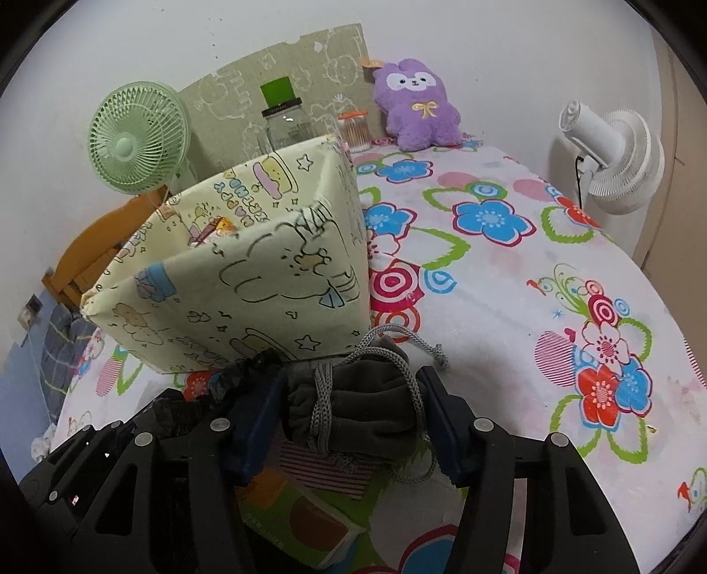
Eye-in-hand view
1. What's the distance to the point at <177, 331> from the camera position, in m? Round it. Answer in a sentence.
The estimated depth of the point at <177, 331> from the camera is 0.14 m.
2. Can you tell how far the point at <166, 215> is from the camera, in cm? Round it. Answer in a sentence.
The distance from the camera to the point at <166, 215> is 22 cm.
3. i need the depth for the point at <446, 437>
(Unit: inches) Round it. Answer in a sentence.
Relative to the camera, the point at <446, 437> sits at a depth of 3 in.
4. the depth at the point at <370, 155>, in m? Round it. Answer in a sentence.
From the lens, the point at <370, 155> is about 0.42 m away.
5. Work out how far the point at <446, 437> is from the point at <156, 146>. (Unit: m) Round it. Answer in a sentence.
The distance of the point at <446, 437> from the point at <156, 146> is about 0.49 m.
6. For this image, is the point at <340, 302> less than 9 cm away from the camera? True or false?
false
